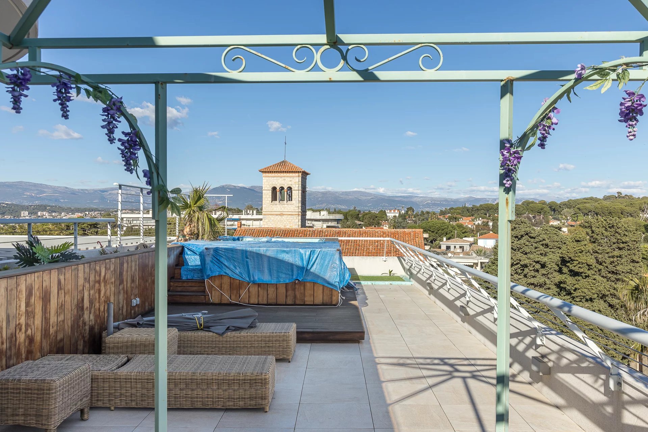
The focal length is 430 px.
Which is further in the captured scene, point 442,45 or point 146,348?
point 146,348

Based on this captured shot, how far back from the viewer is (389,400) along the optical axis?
305 centimetres

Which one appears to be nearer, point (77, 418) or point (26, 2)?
point (26, 2)

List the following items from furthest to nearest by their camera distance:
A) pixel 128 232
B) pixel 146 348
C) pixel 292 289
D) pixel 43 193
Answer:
1. pixel 43 193
2. pixel 128 232
3. pixel 292 289
4. pixel 146 348

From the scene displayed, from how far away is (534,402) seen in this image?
3000mm

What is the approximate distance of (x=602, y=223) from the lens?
25.1m

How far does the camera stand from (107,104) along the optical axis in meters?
1.60

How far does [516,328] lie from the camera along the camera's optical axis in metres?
3.57

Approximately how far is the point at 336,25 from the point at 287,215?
2583 cm

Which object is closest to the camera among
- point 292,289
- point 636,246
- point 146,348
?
point 146,348

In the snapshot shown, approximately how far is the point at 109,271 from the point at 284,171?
76.4 feet

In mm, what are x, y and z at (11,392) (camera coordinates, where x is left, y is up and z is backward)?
(1788, -1007, -2439)

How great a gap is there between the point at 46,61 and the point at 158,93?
438 millimetres

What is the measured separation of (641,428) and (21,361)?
3696 millimetres

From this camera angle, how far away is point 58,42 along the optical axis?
72.0 inches

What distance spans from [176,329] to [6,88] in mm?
2708

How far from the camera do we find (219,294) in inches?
233

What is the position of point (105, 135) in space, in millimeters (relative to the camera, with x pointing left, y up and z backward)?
(822, 305, -1607)

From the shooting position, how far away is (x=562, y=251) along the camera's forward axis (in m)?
26.4

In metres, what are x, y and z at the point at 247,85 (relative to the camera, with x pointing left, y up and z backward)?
(0.38, 0.64, -2.11)

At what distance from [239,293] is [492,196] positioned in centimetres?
440

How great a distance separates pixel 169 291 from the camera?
6.03m

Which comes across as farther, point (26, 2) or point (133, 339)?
point (133, 339)
